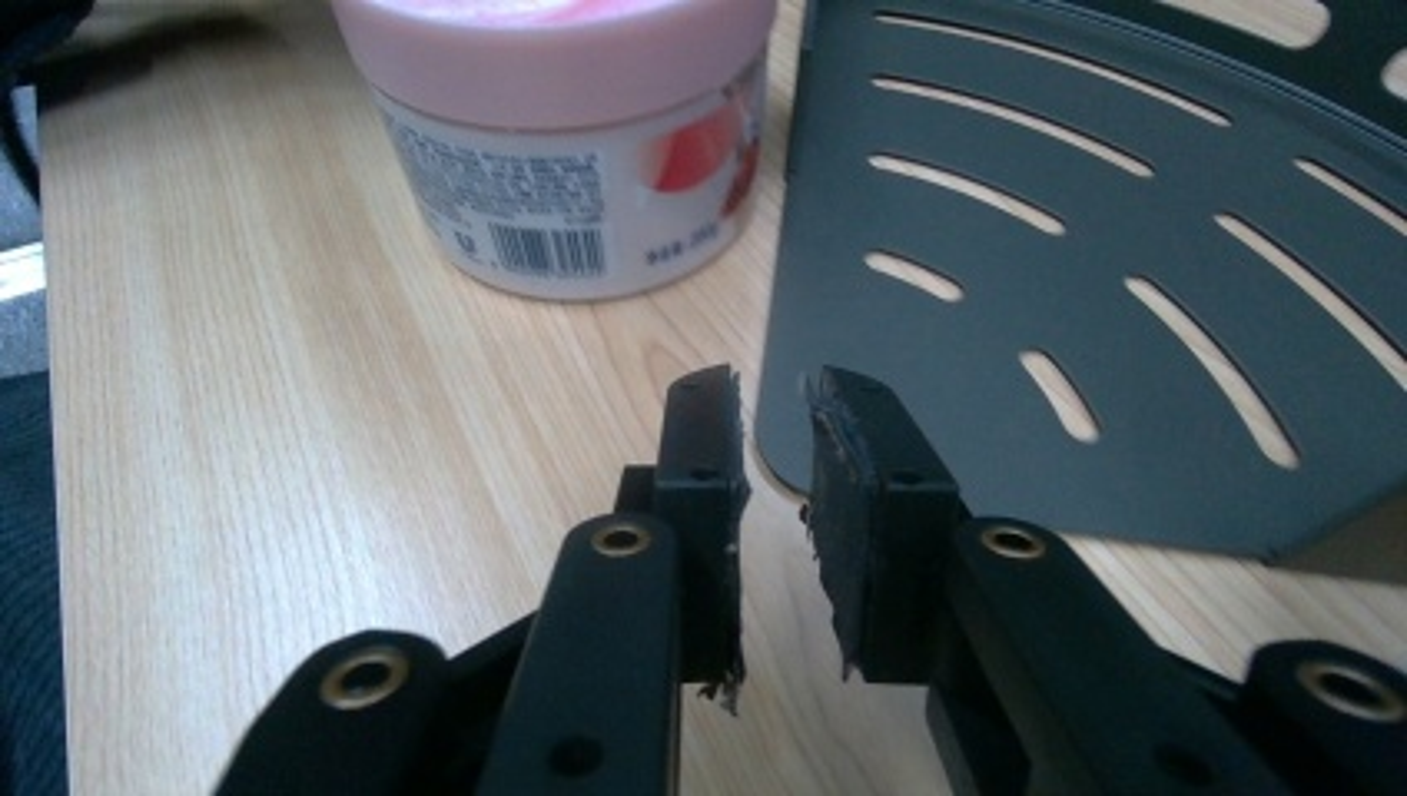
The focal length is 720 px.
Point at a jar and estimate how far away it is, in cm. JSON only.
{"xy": [572, 107], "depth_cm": 13.6}
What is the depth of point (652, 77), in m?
0.137
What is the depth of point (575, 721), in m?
0.051
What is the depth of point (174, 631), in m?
0.134
